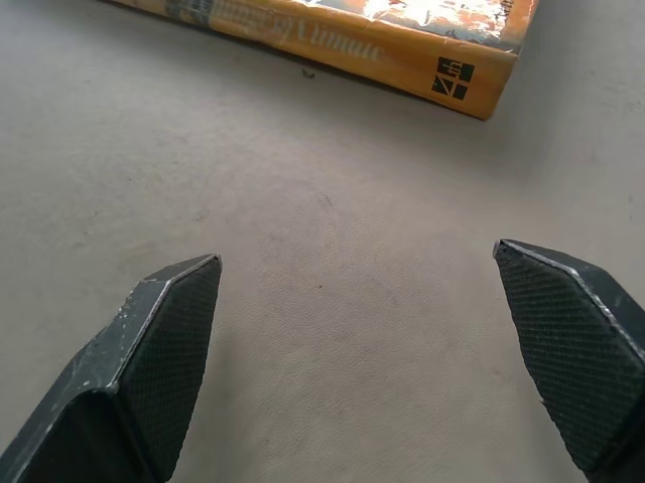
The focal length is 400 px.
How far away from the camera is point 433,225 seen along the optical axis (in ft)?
0.431

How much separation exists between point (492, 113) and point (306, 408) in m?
0.129

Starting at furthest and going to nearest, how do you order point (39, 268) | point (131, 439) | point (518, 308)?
point (39, 268) > point (518, 308) > point (131, 439)

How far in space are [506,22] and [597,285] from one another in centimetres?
11.4

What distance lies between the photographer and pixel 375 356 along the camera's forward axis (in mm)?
112

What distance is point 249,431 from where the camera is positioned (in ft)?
0.335

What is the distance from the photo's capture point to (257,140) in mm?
154

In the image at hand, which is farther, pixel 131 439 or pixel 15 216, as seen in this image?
pixel 15 216

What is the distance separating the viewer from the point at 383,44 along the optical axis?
5.69 inches

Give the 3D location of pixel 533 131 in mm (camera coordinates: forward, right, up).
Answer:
(151, 81, 43)

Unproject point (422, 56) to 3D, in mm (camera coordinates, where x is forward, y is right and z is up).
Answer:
(141, 36, 67)

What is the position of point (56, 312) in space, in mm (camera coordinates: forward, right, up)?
(121, -82, -22)

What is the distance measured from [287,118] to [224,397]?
10.7cm

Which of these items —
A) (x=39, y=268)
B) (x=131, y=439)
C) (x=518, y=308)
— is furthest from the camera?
(x=39, y=268)

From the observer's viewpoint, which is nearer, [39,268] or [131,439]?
[131,439]

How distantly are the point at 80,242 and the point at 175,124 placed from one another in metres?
0.059

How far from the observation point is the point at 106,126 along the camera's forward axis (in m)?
0.162

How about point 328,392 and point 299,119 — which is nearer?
point 328,392

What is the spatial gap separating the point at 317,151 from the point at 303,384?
0.084 metres

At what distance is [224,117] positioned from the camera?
0.161 meters

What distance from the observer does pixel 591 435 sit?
0.067 m

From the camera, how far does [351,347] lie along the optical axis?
0.113 meters

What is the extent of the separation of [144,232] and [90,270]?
2.1cm
